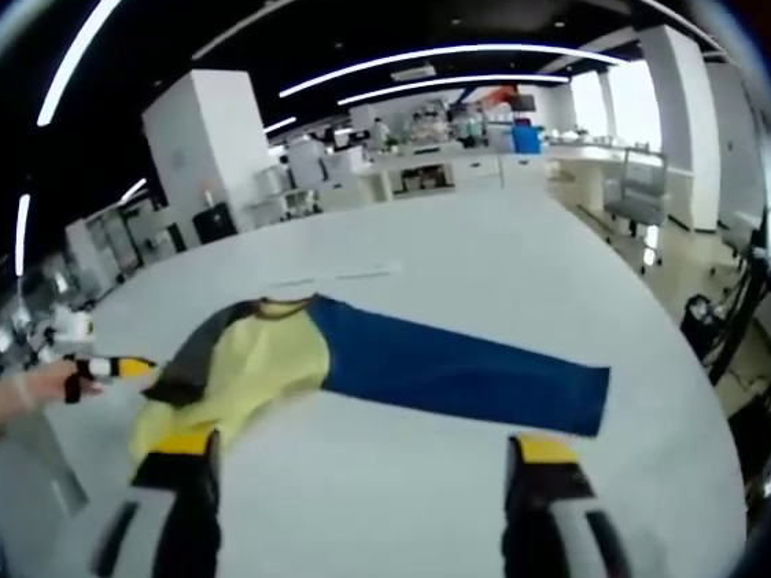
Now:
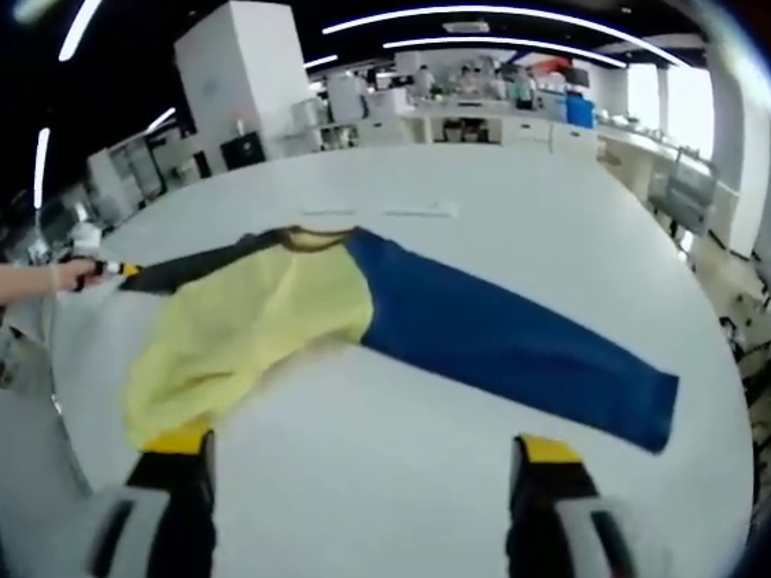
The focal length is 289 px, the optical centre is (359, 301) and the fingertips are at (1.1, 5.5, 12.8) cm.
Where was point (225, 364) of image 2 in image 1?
[214, 413]
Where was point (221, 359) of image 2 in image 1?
[211, 409]
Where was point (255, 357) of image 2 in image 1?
[239, 405]
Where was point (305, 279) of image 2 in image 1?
[274, 341]
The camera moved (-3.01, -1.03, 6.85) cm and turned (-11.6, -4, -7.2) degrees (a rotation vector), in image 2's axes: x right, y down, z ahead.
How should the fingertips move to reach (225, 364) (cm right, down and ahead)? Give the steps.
In image 1: (214, 413)
Lens distortion: too large to triangulate
Depth by eye ~ 24.3 cm
Right of the camera ~ -12.4 cm
Down from the camera ~ 5.8 cm
From the fingertips = (right, down, depth) - fingertips = (-12.4, 5.8, 24.3) - (1.1, 5.5, 12.8) = (-13.5, 0.3, 11.5) cm
Between the fingers? no
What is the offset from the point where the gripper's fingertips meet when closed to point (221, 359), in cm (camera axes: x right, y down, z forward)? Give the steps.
In image 1: (211, 409)
Lens distortion: too large to triangulate
Depth by eye ~ 24.8 cm
Right of the camera ~ -13.1 cm
Down from the camera ~ 5.4 cm
From the fingertips = (right, down, depth) - fingertips = (-13.1, 5.4, 24.8) - (1.1, 5.5, 12.8) = (-14.2, -0.1, 12.0) cm
Between the fingers? no
